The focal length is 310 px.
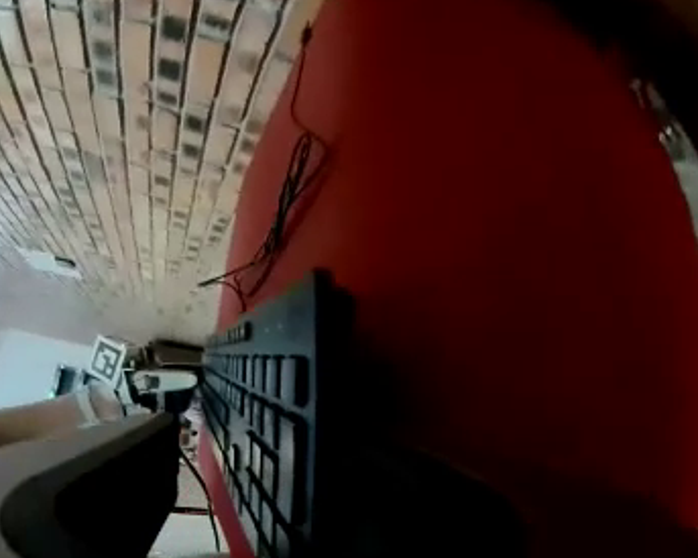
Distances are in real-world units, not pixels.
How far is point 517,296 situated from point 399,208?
0.070 meters

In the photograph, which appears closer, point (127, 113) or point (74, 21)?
point (74, 21)

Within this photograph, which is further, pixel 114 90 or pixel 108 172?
pixel 108 172

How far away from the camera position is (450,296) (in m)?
0.108

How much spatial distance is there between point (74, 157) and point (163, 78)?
0.372 m

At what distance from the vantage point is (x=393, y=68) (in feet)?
0.537

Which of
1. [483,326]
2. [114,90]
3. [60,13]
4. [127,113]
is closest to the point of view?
[483,326]

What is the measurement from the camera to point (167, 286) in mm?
1363

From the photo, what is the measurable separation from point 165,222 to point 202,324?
1586mm

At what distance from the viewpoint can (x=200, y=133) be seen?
20.88 inches

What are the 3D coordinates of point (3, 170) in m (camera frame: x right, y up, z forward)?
(-0.943, 0.317, 0.476)

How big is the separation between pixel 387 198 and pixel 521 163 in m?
0.069

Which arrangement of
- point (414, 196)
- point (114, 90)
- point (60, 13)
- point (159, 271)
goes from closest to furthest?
point (414, 196) < point (60, 13) < point (114, 90) < point (159, 271)

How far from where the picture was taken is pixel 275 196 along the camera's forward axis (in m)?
0.347

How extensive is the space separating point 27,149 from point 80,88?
306 millimetres

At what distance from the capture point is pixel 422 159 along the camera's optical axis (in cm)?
13.2

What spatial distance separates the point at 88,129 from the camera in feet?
1.484

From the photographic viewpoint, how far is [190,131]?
52.1 cm

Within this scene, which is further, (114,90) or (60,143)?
(60,143)

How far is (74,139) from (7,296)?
9.279ft

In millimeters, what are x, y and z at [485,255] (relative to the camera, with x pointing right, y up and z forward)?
(43, 7, 99)

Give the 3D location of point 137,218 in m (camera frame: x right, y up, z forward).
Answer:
(-0.652, 0.192, 0.794)

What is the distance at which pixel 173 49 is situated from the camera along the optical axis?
358 millimetres
